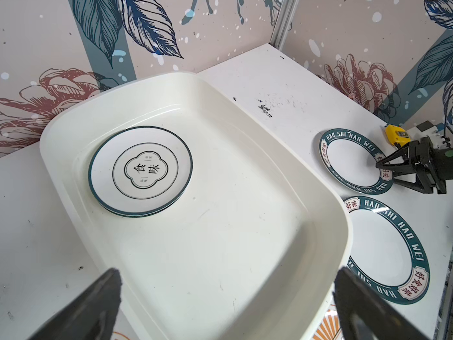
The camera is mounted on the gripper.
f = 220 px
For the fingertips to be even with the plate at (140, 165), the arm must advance 29.6 cm.
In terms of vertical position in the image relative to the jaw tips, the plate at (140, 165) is further up.
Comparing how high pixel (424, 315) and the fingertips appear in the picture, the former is lower.
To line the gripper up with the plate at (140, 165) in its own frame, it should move 16.2 cm left and 12.0 cm down.
